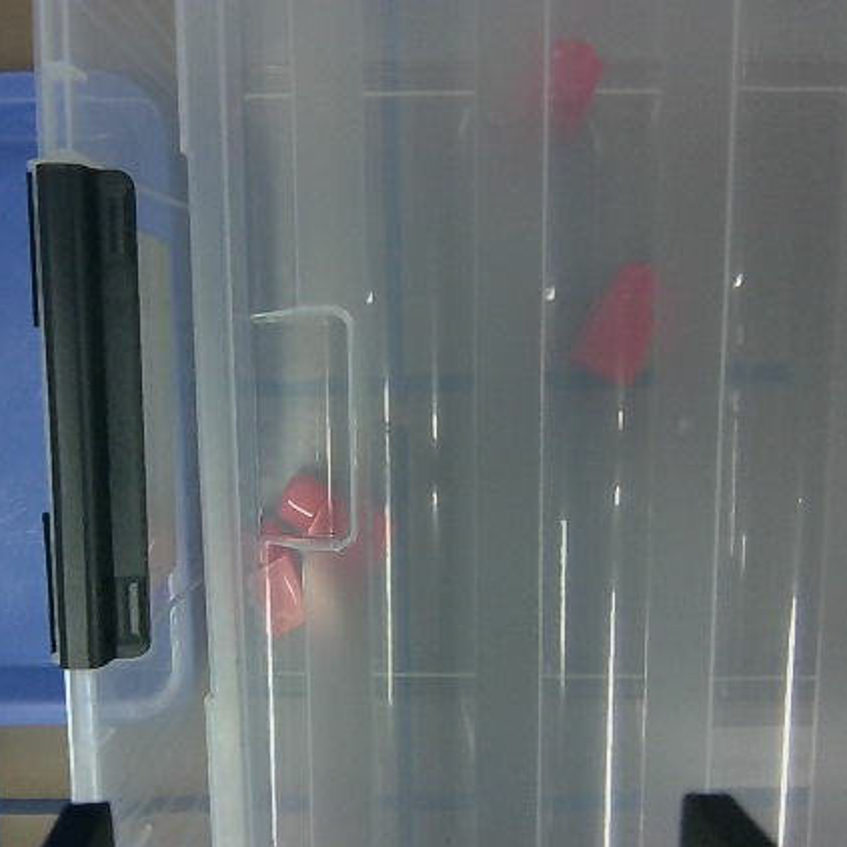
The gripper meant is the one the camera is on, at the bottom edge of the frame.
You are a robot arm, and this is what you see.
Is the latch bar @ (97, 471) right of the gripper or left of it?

left

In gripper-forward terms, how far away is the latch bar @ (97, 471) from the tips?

0.163 m

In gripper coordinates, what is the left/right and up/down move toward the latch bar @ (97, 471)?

0.090 m left, 0.044 m up

